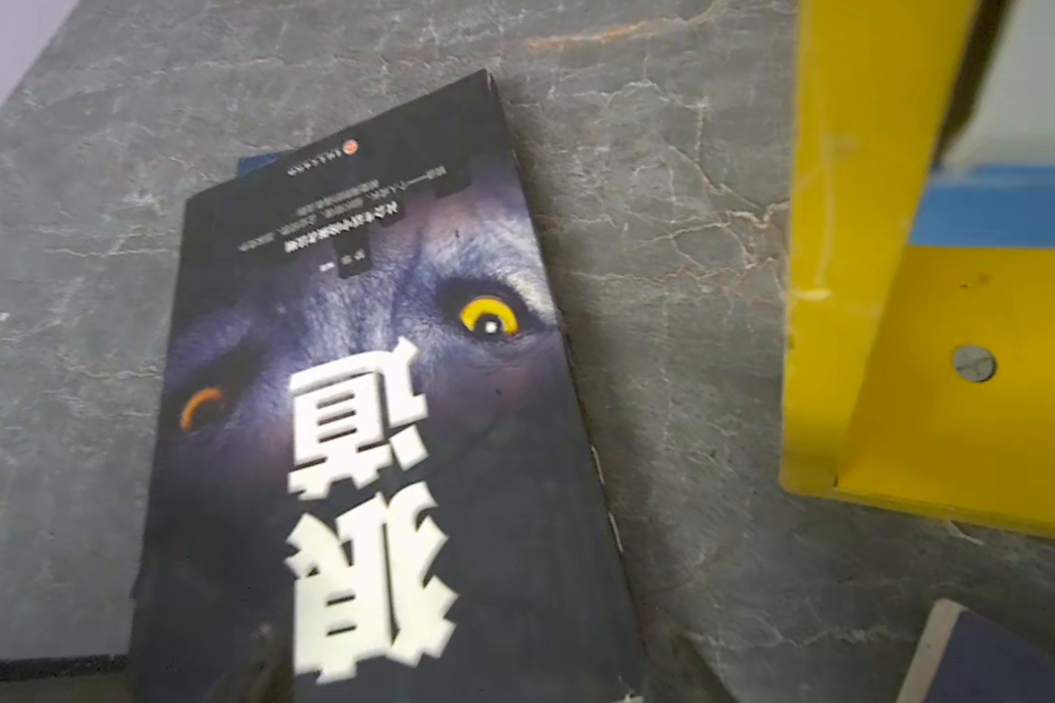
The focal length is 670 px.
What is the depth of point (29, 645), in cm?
27.2
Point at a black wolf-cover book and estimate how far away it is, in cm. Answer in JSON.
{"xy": [373, 506], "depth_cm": 20.8}
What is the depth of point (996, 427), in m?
0.17
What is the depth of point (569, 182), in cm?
26.5
